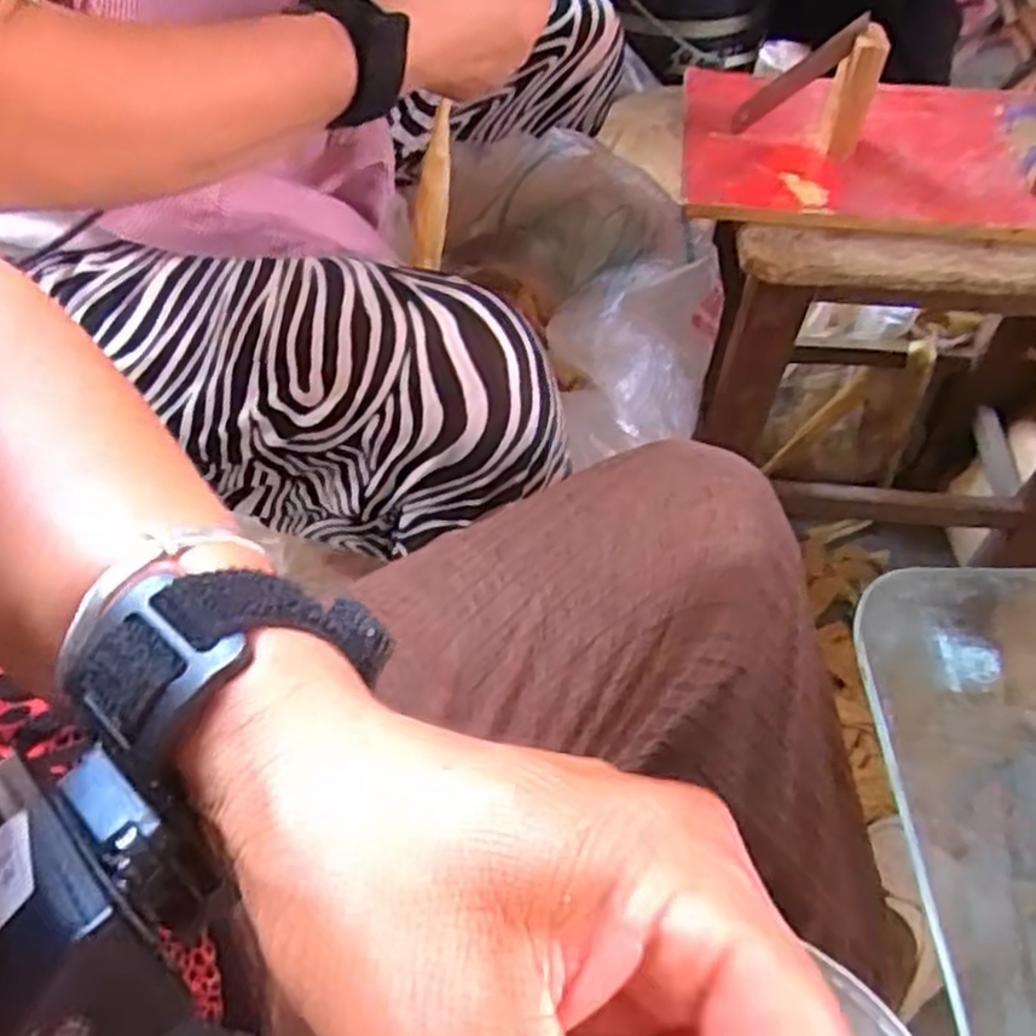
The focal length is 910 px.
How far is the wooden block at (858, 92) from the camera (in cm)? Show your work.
Opposite edges: (876, 24), (828, 158)
Real size ≈ 9.2 cm
Apparent size = √((876 - 828)² + (158 - 24)²) = 142 px
Depth = focal length · real size / apparent size = 910 · 9.2 / 142 = 59.0 cm
